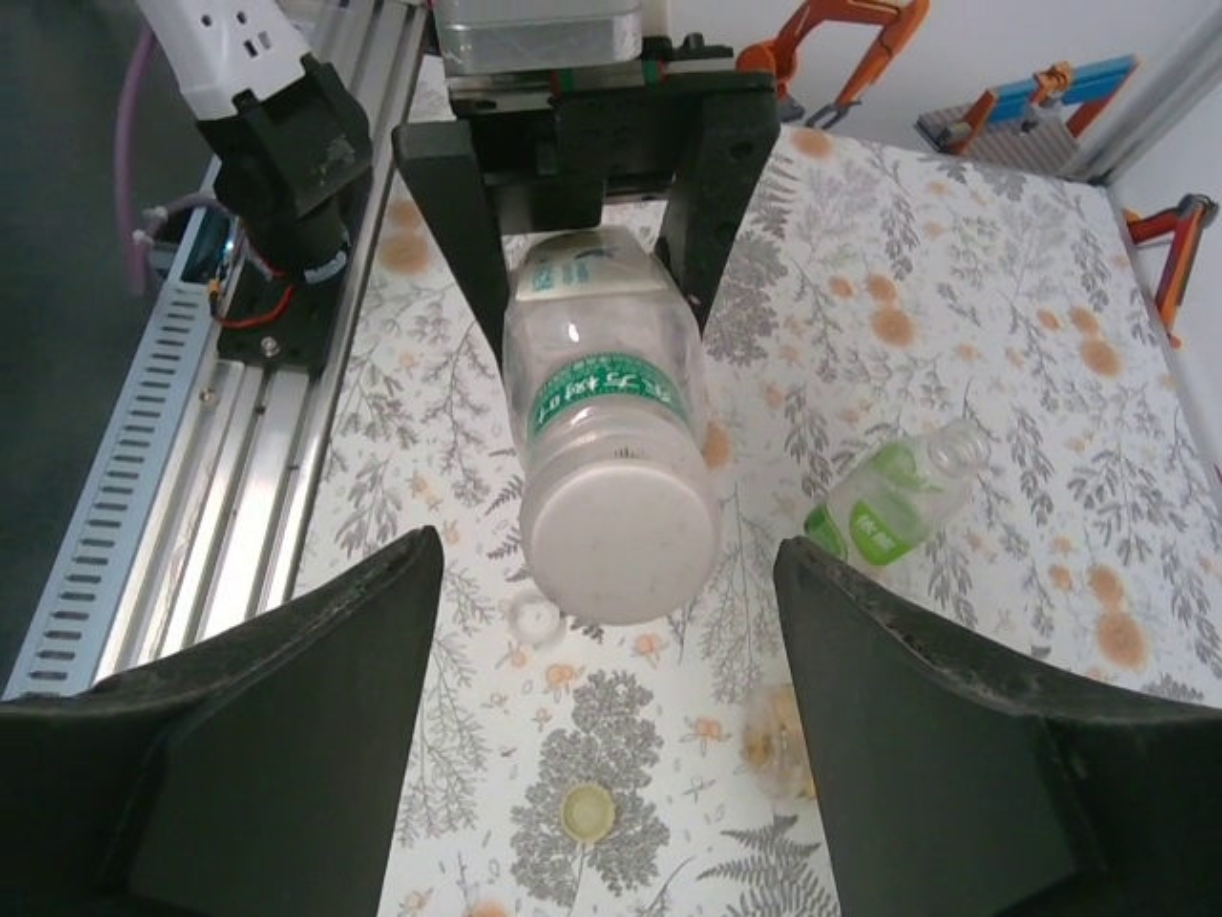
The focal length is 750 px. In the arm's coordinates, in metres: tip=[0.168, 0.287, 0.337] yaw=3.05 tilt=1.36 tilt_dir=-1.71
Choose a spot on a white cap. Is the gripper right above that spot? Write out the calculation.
White cap: at (621, 516)
Spot straight below the gripper: (605, 552)
Gap right in the image ≈ 0.002 m
Gap up in the image ≈ 0.005 m
Image right, in the arm's axes = (cos(yaw), sin(yaw)) = (cos(3.05), sin(3.05)) = (-0.996, 0.091)
Image up, in the arm's axes = (-sin(yaw), cos(yaw)) = (-0.091, -0.996)
Move = gap right * image right + gap up * image up = 0.002 * (-0.996, 0.091) + 0.005 * (-0.091, -0.996) = (-0.002, -0.005) m
Goal = tip + move = (0.168, 0.287) + (-0.002, -0.005) = (0.166, 0.282) m
Length of the move = sqrt((-0.002)^2 + (-0.005)^2) = 0.005 m
Lined up (within 0.02 m)? 0.005 < 0.02, so yes
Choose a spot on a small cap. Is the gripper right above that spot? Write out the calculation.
Small cap: at (587, 810)
Spot straight below the gripper: (605, 552)
Gap right in the image ≈ 0.056 m, ignoring height (the point only appears left of the landing spot because of the viewpoint)
Gap up in the image ≈ -0.032 m
Image right, in the arm's axes = (cos(yaw), sin(yaw)) = (cos(3.05), sin(3.05)) = (-0.996, 0.091)
Image up, in the arm's axes = (-sin(yaw), cos(yaw)) = (-0.091, -0.996)
Move = gap right * image right + gap up * image up = 0.056 * (-0.996, 0.091) + (-0.032) * (-0.091, -0.996) = (-0.053, 0.037) m
Goal = tip + move = (0.168, 0.287) + (-0.053, 0.037) = (0.115, 0.324) m
Length of the move = sqrt((-0.053)^2 + 0.037^2) = 0.065 m
Lined up (within 0.02 m)? 0.065 >= 0.02, so no
